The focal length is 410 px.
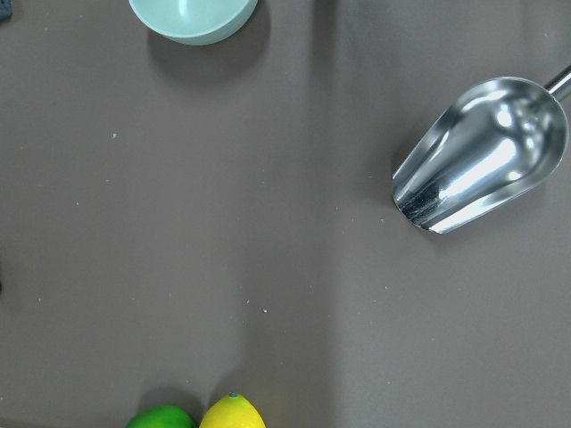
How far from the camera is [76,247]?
1.461 feet

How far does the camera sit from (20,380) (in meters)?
0.45

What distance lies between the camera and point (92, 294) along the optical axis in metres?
0.44

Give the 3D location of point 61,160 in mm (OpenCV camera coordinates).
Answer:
(-249, -57, 455)

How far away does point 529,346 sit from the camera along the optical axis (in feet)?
1.19

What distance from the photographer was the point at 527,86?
342 mm

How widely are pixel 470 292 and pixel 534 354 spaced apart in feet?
0.24

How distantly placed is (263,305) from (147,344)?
0.424 ft

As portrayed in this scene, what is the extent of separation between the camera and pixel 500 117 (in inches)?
13.90

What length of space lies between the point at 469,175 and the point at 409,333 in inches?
6.02

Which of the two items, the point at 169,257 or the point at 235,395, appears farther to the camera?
the point at 169,257

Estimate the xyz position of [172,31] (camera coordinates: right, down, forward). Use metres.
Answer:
(-0.114, -0.182, 0.414)

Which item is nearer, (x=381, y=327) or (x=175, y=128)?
(x=381, y=327)

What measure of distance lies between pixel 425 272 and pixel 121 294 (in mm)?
307

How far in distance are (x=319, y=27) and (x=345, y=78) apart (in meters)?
0.06

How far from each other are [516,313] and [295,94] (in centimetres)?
28.9

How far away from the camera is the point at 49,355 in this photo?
0.44 m

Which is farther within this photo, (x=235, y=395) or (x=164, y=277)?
(x=164, y=277)

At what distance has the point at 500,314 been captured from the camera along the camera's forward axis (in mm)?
368

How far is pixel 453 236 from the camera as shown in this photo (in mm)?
379

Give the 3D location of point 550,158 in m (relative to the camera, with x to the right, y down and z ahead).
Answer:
(0.216, -0.044, 0.336)
